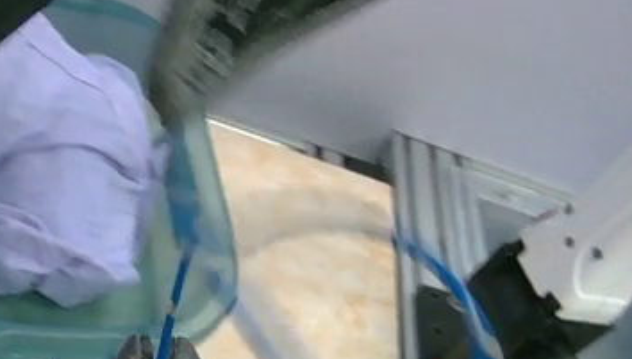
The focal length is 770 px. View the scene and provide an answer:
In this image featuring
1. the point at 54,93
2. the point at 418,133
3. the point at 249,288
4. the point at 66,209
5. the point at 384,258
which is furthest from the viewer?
the point at 418,133

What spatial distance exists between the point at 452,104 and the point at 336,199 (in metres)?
0.177

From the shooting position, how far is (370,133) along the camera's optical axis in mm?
876

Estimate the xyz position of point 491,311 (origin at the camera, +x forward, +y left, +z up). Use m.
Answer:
(0.558, -0.118, -0.092)

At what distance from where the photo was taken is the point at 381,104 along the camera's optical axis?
33.49 inches

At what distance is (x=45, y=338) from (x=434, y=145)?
550mm

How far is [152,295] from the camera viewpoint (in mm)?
571

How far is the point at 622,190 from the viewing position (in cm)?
50.1

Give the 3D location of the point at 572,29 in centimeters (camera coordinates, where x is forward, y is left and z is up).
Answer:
(79.9, -23.2, 13.7)

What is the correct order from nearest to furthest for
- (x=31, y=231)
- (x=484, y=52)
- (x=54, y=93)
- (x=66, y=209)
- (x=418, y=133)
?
(x=31, y=231)
(x=66, y=209)
(x=54, y=93)
(x=484, y=52)
(x=418, y=133)

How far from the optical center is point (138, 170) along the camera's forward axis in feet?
1.903

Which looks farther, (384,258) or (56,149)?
(384,258)

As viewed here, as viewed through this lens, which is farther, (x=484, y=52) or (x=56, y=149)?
(x=484, y=52)

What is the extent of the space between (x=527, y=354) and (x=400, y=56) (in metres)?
0.365

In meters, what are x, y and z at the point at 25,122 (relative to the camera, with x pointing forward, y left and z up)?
(0.531, 0.207, 0.042)

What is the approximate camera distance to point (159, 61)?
4.70 inches

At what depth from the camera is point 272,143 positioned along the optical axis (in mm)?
781

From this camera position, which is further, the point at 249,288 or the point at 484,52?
the point at 484,52

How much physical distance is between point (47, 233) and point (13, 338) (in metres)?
0.089

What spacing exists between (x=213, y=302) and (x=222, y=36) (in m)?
0.424

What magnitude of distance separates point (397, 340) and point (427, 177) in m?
0.226

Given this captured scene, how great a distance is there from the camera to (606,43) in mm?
809

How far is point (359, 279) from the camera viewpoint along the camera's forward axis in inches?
27.37
